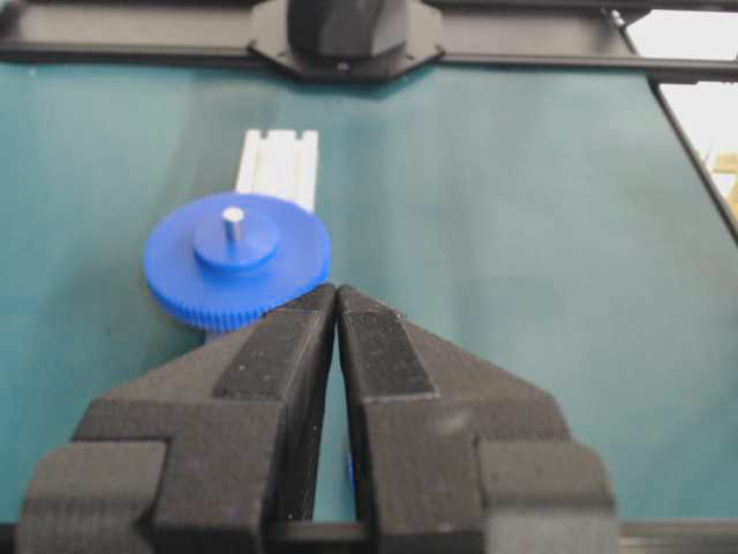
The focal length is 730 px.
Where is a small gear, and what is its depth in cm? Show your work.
Pixel: (226, 259)
Opposite edges: (155, 297), (311, 214)
Size in pixels = √((311 - 155)² + (297 - 214)²) = 177 px
Actual size ≈ 12.2 cm
Distance = focal length · actual size / size in pixels = 730 · 12.2 / 177 = 50.3 cm
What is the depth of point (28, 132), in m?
0.703
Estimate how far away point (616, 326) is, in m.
0.522
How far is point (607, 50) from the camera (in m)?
0.840
